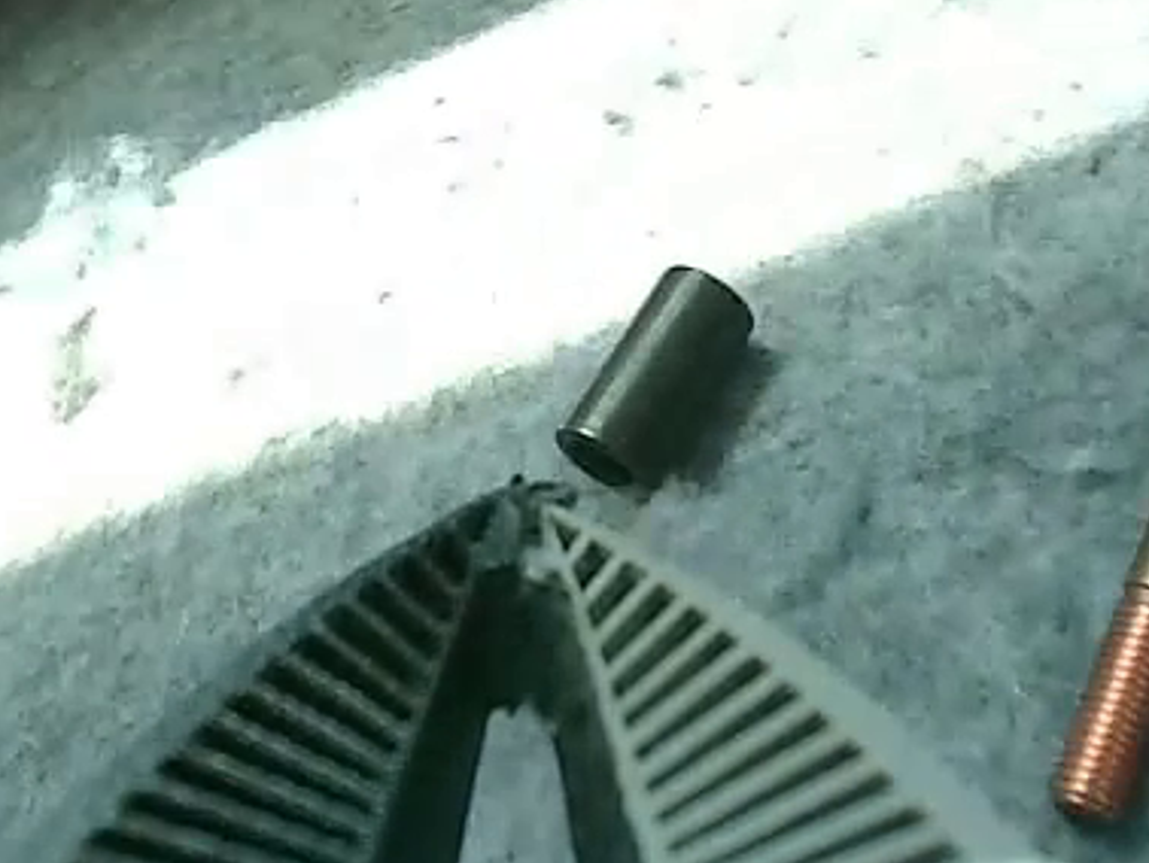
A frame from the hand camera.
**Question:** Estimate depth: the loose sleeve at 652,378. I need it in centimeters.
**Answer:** about 21.5 centimeters

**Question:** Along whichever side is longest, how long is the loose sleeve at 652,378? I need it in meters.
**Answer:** about 0.037 meters

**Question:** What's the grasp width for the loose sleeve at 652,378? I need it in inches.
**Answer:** about 0.8 inches

